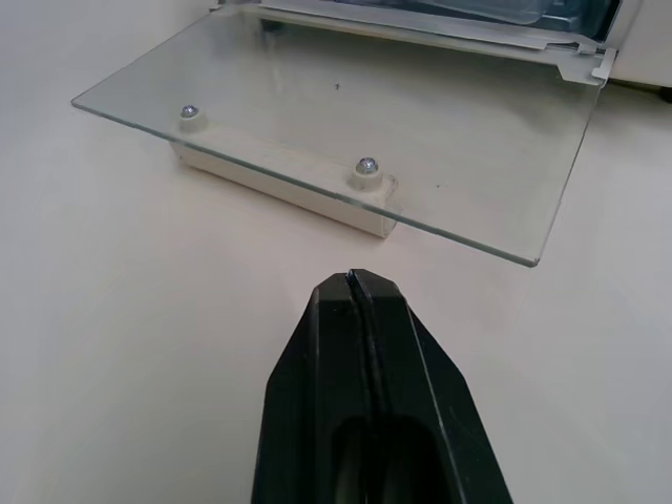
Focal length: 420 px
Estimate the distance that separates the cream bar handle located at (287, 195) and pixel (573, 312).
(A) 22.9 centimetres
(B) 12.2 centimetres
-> B
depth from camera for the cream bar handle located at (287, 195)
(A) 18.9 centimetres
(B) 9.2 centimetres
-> A
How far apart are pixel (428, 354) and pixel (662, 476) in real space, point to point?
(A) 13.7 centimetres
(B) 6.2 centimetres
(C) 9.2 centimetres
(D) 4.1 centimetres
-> C
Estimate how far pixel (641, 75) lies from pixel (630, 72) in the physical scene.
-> 0.5 centimetres
